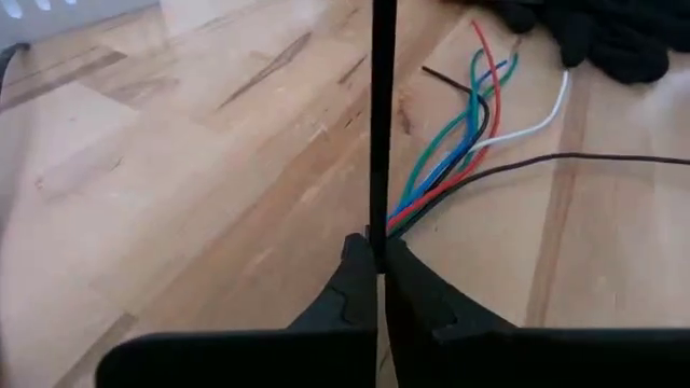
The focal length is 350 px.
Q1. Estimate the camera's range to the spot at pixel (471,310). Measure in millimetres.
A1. 64

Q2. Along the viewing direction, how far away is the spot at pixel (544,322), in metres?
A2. 0.136

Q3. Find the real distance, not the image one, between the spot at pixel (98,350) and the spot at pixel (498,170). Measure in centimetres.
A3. 19.0

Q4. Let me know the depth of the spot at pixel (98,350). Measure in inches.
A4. 4.5

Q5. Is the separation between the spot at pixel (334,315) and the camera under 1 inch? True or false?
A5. False.

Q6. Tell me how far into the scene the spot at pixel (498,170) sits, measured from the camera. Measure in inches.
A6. 7.4

